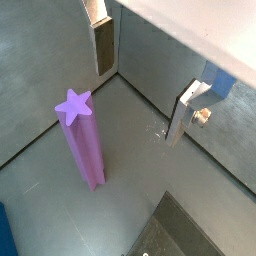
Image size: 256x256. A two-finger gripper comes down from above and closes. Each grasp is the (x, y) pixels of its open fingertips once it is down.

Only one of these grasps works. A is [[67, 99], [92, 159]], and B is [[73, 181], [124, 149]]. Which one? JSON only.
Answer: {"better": "A", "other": "misses"}

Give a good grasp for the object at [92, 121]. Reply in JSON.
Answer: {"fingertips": [[55, 136], [103, 114]]}

